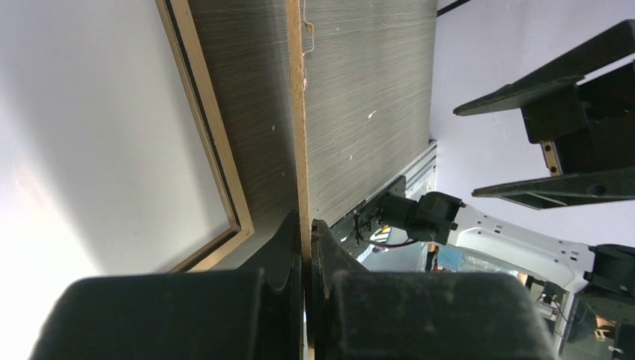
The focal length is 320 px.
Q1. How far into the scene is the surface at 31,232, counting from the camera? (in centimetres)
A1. 21.5

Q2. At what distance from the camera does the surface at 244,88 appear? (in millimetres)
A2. 337

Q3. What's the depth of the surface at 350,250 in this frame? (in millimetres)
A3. 589

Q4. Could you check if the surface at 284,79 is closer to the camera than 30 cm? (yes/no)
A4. No

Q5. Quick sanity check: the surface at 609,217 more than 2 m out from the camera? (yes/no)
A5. No

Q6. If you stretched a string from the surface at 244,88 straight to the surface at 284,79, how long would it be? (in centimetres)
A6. 6.0

